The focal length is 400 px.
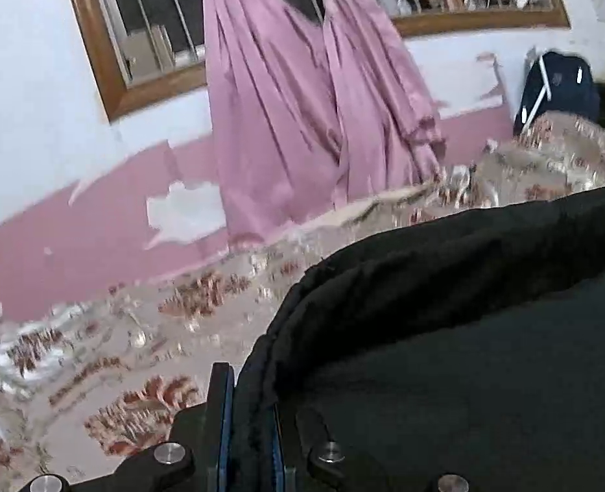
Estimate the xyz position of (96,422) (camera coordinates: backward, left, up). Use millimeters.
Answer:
(-382, 232, -202)

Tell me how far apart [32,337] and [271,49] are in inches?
36.87

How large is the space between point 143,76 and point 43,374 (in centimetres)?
82.3

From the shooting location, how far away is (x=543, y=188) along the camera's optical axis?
898 millimetres

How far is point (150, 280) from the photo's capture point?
1.10 metres

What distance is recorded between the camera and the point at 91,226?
102.4 centimetres

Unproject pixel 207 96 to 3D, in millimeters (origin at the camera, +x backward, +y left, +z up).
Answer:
(-1010, 246, 408)

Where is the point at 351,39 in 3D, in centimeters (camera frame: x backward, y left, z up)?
(-102.0, -15.3, 58.0)

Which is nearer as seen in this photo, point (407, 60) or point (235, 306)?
point (235, 306)

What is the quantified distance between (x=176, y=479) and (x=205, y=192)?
1053 mm

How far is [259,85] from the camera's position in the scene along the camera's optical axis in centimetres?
97.9

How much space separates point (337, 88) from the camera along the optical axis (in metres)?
1.02

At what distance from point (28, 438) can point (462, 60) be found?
58.46 inches

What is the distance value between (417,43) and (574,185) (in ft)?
2.02

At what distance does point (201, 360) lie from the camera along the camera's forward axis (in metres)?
0.49

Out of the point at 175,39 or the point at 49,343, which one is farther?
the point at 175,39

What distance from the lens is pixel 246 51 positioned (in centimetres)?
95.9

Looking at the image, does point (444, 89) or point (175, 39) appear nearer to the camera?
point (175, 39)

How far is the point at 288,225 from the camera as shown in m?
1.10

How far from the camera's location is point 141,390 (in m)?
0.44

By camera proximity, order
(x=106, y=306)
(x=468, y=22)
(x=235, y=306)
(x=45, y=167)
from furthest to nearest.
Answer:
(x=468, y=22)
(x=45, y=167)
(x=106, y=306)
(x=235, y=306)

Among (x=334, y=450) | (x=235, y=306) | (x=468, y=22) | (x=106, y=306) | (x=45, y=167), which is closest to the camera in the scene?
(x=334, y=450)

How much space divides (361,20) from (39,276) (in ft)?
3.97
